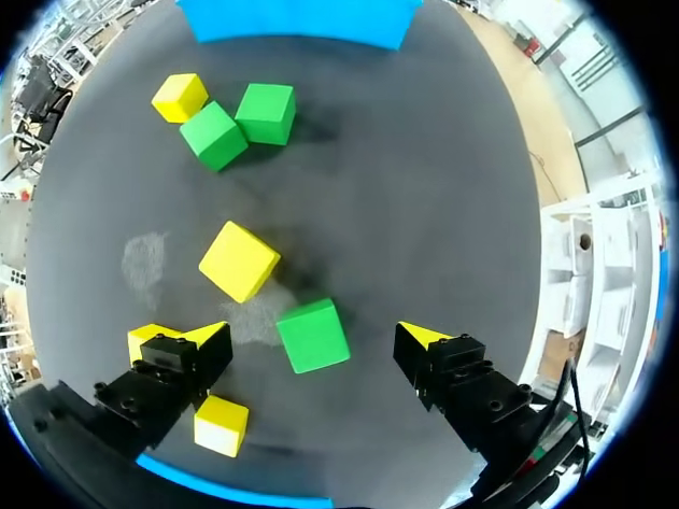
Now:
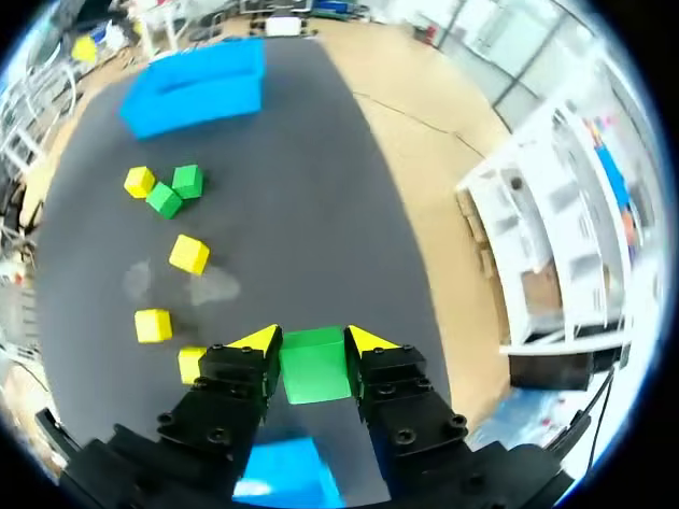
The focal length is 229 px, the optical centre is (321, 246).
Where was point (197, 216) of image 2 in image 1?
[267, 180]
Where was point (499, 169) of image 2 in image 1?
[573, 217]
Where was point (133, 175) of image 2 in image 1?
[172, 85]
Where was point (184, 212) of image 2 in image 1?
[246, 166]
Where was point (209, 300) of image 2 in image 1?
[260, 341]
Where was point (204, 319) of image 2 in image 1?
[246, 364]
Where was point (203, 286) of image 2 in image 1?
[255, 316]
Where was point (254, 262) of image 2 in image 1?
[359, 300]
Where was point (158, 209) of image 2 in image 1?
[198, 149]
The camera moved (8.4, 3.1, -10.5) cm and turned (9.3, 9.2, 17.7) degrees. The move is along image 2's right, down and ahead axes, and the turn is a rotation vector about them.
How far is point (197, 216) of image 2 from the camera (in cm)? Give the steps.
Match in image 1: (267, 180)
Lens distortion: too large to triangulate
Depth ≈ 23.7 cm
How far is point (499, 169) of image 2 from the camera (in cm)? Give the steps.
Match in image 1: (573, 217)
Lens distortion: too large to triangulate
Depth ≈ 92.5 cm
